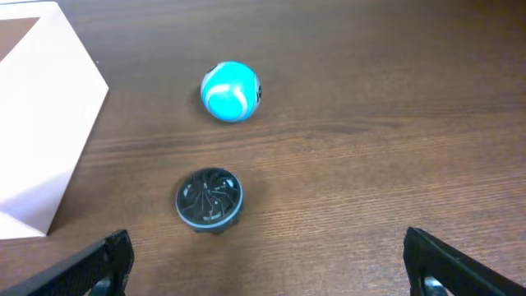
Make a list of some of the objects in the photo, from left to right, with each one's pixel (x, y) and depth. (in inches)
- white box: [53, 93], 9.7 in
- blue ball: [231, 91], 9.7 in

